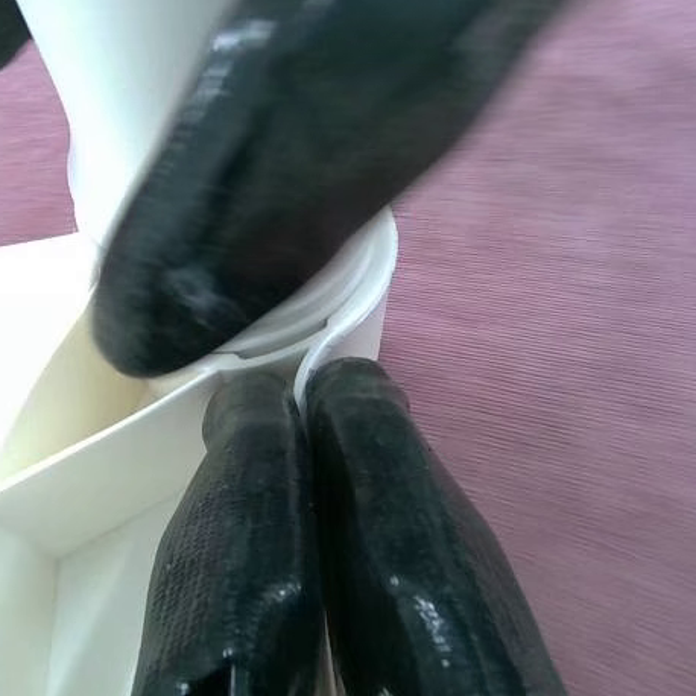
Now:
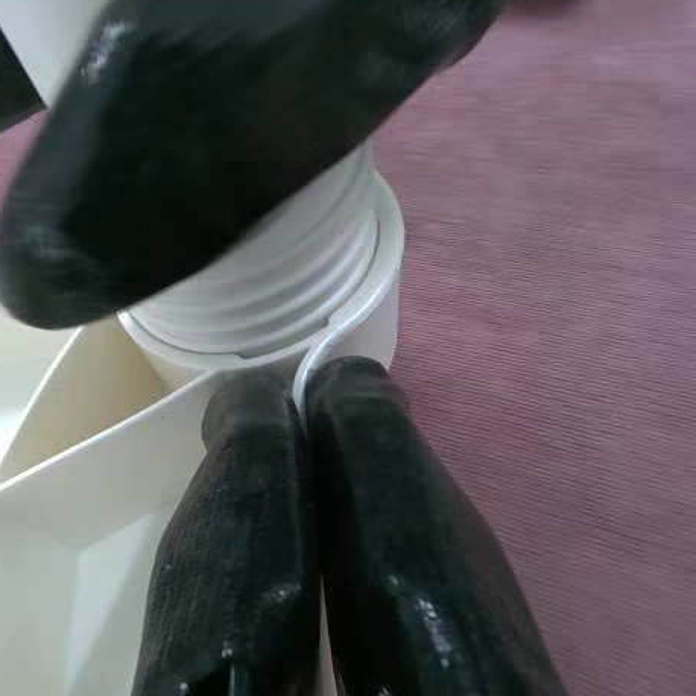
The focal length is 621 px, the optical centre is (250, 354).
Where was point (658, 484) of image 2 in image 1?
[636, 477]
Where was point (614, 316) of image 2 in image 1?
[579, 308]
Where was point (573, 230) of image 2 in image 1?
[532, 222]
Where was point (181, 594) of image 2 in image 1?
on the gripper
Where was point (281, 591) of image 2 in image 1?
on the gripper
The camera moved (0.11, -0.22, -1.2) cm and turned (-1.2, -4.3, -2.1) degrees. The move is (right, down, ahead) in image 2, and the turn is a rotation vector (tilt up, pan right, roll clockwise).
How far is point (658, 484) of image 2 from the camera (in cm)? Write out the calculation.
Match in image 1: (636, 477)
Lens distortion: small
With the camera's turn undone = (636, 477) rotated by (1.2, 4.3, 2.1) degrees = (697, 485)
Parallax in x = 697 - 658 = 39 px
Pixels from centre = 697 - 250 = 447 px
Depth = (focal length · move right - pixels from centre · move ahead) / parallax = (621 · 0.11 - 447 · (-1.2)) / 39 = (68.31 - (-536.4)) / 39 = 604.71 / 39 = 15.5 cm
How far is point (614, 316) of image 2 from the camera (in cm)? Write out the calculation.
Match in image 1: (579, 308)
Lens distortion: small
With the camera's turn undone = (579, 308) rotated by (1.2, 4.3, 2.1) degrees = (644, 306)
Parallax in x = 644 - 614 = 30 px
Pixels from centre = 644 - 250 = 394 px
Depth = (focal length · move right - pixels from centre · move ahead) / parallax = (621 · 0.11 - 394 · (-1.2)) / 30 = (68.31 - (-472.8)) / 30 = 541.11 / 30 = 18.0 cm
